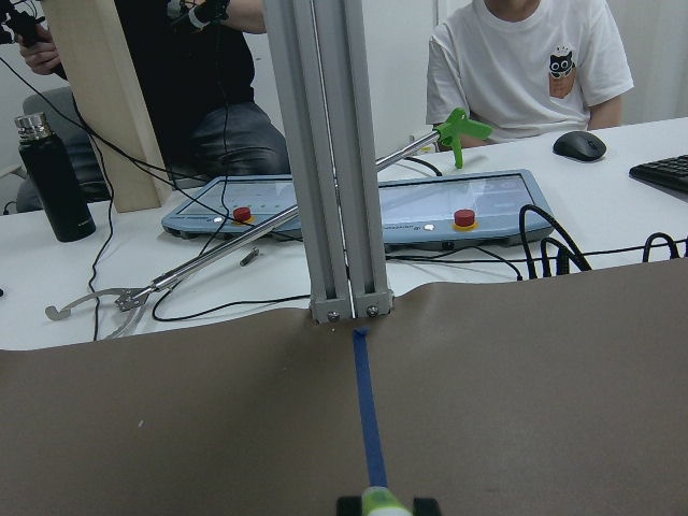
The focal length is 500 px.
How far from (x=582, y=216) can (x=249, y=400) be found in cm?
61.8

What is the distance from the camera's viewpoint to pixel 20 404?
0.38 meters

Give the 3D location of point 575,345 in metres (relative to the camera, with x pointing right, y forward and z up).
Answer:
(0.170, 0.365, -0.066)

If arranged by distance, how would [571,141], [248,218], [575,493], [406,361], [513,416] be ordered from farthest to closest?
[571,141] > [248,218] > [406,361] > [513,416] > [575,493]

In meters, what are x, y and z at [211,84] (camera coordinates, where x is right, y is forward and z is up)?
(-0.349, 1.302, 0.452)

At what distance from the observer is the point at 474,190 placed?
0.82 metres

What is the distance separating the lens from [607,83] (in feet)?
4.16

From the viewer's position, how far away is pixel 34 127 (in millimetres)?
841

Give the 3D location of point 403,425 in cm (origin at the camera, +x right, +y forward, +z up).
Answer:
(3.8, 32.0, -10.9)

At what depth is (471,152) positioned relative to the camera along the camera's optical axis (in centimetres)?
108.1

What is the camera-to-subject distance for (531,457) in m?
0.29

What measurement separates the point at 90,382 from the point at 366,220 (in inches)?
10.02

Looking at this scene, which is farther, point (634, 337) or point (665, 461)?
point (634, 337)

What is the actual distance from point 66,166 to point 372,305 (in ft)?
2.40

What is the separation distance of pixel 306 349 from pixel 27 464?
8.06 inches

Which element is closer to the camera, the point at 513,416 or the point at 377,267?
the point at 513,416

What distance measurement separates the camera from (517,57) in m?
1.28

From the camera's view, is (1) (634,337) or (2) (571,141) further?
(2) (571,141)

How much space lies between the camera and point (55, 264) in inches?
33.12

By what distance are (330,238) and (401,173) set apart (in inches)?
25.73

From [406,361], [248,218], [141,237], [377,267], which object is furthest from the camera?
[141,237]

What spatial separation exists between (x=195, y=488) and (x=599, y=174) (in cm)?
85.8

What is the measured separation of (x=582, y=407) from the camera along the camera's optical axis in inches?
12.39
